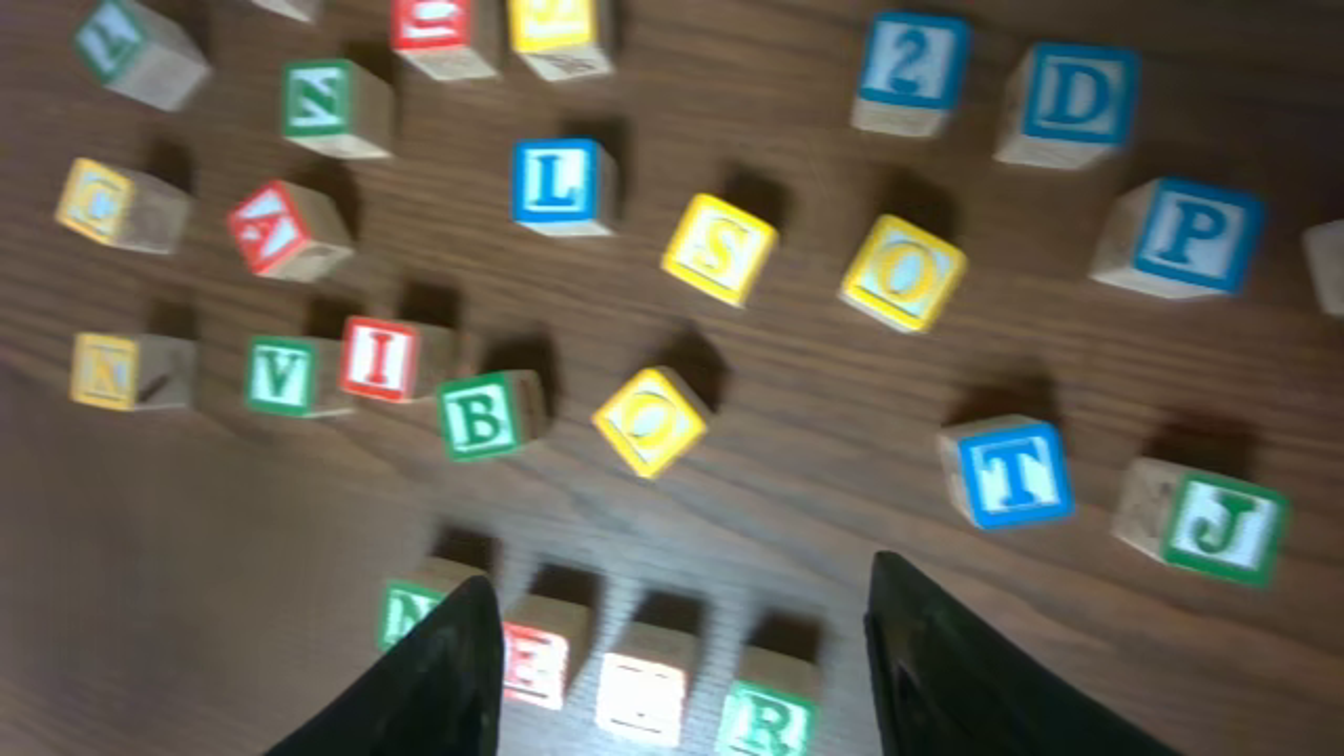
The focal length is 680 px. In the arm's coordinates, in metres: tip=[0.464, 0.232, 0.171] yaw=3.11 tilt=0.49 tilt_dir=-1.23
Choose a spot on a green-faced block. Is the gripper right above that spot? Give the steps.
Green-faced block: pixel (1229, 515)
Where the gripper would land: (752, 478)
Error right in the picture ≈ 0.149 m
Error up in the picture ≈ -0.003 m
Picture right, in the arm's axes = (cos(yaw), sin(yaw)) = (cos(3.11), sin(3.11)) = (-1.000, 0.032)
Picture up, in the arm's axes = (-sin(yaw), cos(yaw)) = (-0.032, -1.000)
Move = error right * picture right + error up * picture up = 0.149 * (-1.000, 0.032) + (-0.003) * (-0.032, -1.000) = (-0.149, 0.008) m
New position = tip + move = (0.464, 0.232) + (-0.149, 0.008) = (0.315, 0.240) m
Length of the move = sqrt((-0.149)^2 + 0.008^2) = 0.149 m
Lined up (within 0.02 m)? 0.149 >= 0.02, so no
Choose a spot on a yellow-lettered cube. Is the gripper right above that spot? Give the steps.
Yellow-lettered cube: pixel (721, 248)
Where the gripper would land: (752, 478)
Error right in the picture ≈ -0.009 m
Error up in the picture ≈ 0.083 m
Picture right, in the arm's axes = (cos(yaw), sin(yaw)) = (cos(3.11), sin(3.11)) = (-1.000, 0.032)
Picture up, in the arm's axes = (-sin(yaw), cos(yaw)) = (-0.032, -1.000)
Move = error right * picture right + error up * picture up = -0.009 * (-1.000, 0.032) + 0.083 * (-0.032, -1.000) = (0.006, -0.083) m
New position = tip + move = (0.464, 0.232) + (0.006, -0.083) = (0.470, 0.149) m
Length of the move = sqrt(0.006^2 + (-0.083)^2) = 0.083 m
Lined up (within 0.02 m)? 0.083 >= 0.02, so no
